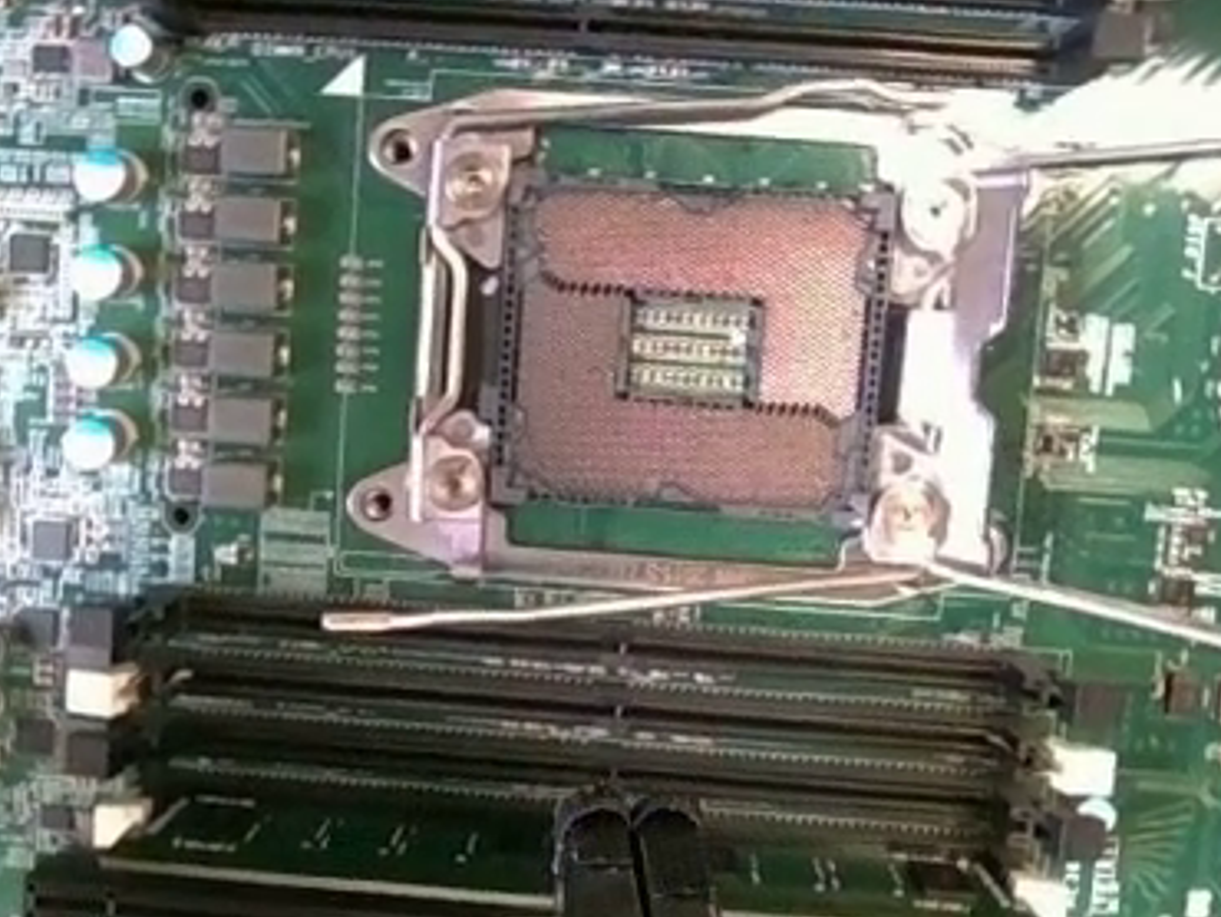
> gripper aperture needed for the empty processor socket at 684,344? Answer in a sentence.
The estimated width of the empty processor socket at 684,344 is 5.7 cm.
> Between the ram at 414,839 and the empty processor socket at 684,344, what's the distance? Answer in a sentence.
A string stretched from the ram at 414,839 to the empty processor socket at 684,344 would measure 8.7 cm.
